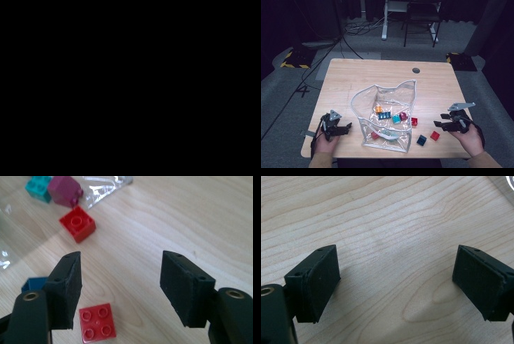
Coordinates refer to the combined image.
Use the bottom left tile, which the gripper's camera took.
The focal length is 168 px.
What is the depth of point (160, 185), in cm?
23.5
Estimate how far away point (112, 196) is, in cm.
23.4
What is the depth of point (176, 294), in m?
0.086
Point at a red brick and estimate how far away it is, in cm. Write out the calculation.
Position in the image: (98, 321)
Endpoints: (81, 326), (113, 320)
Apparent size = √((113 - 81)² + (326 - 320)²) = 33 px
Real size ≈ 3.0 cm
Depth = focal length × real size / apparent size = 168 × 3.0 / 33 = 15.3 cm
